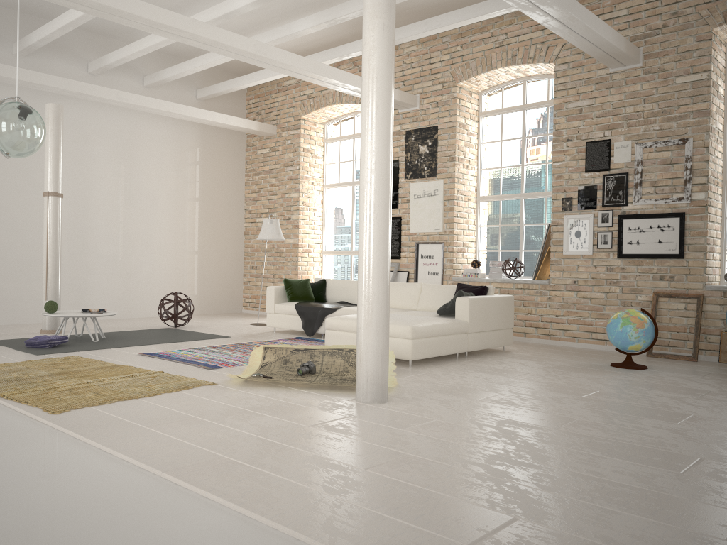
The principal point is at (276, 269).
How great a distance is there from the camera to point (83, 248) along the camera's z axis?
34.3 feet

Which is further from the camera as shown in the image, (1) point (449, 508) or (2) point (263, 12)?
(2) point (263, 12)

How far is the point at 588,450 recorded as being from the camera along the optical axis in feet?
11.5

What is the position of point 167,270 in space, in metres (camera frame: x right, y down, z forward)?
(-2.00, 0.03, 11.60)

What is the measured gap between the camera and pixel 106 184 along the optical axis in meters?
10.7

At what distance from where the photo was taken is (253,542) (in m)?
2.32

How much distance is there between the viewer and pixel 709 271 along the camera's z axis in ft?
23.7

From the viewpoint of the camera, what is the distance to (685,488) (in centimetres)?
292

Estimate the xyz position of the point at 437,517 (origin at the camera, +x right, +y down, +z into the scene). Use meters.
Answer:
(0.65, 0.99, 2.53)

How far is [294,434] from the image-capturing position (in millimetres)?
3723

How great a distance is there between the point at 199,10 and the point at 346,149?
12.4 ft

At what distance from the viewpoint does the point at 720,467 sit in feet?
10.7

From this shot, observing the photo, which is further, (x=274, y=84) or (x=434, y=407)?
(x=274, y=84)

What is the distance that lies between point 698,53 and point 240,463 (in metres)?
7.26

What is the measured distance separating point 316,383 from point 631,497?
2.69 m

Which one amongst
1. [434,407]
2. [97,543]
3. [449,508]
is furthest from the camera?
[434,407]

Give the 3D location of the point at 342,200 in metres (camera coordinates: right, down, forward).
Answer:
(1.25, -1.29, 11.90)

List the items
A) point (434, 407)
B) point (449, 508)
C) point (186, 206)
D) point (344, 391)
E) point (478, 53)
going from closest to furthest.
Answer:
1. point (449, 508)
2. point (434, 407)
3. point (344, 391)
4. point (478, 53)
5. point (186, 206)

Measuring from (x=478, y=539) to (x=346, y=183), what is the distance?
32.1 ft

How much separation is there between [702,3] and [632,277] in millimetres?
3201

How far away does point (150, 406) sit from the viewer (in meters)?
4.37

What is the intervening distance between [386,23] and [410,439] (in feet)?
9.53

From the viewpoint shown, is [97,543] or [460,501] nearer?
[97,543]
